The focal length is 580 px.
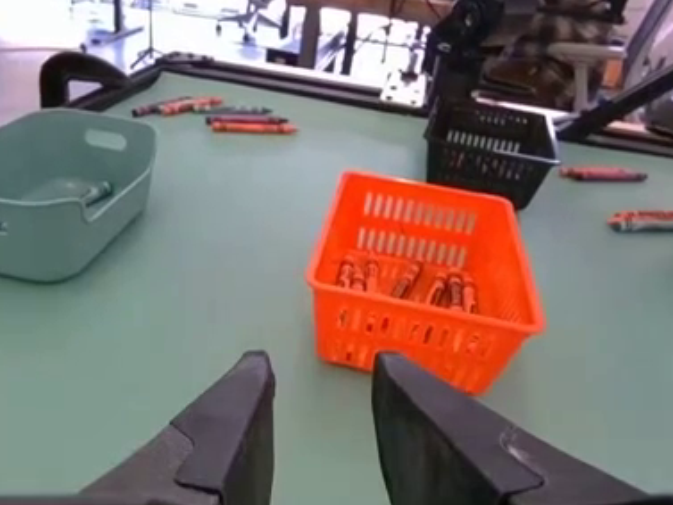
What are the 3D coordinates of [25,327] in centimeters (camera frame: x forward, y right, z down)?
(33.9, -19.4, 4.7)

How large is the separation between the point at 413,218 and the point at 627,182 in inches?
14.84

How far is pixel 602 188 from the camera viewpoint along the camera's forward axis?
2.200 feet

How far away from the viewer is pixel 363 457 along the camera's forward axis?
0.30 meters

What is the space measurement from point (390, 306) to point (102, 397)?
16.4 cm

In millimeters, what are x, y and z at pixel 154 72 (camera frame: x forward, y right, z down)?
(785, -252, -249)

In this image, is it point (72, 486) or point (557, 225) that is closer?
point (72, 486)

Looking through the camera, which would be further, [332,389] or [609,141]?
[609,141]

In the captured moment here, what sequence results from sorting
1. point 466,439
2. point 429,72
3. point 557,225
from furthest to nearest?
point 429,72, point 557,225, point 466,439

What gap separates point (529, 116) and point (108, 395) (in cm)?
51.4

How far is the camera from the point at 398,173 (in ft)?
2.04

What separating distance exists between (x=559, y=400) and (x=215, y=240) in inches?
10.57

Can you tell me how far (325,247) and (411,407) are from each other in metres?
0.27

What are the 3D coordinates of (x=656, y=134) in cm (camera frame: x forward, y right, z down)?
(79.7, 40.5, -15.0)

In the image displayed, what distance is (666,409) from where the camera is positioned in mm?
365

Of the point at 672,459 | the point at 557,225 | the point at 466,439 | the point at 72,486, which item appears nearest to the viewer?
the point at 466,439

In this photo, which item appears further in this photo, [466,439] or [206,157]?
[206,157]

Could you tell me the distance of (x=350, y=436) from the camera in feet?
1.02

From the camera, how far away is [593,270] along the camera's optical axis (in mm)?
497

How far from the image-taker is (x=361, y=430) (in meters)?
0.31

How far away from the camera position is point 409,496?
0.09m

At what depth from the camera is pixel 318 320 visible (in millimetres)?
324

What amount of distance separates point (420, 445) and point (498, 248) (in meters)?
0.33
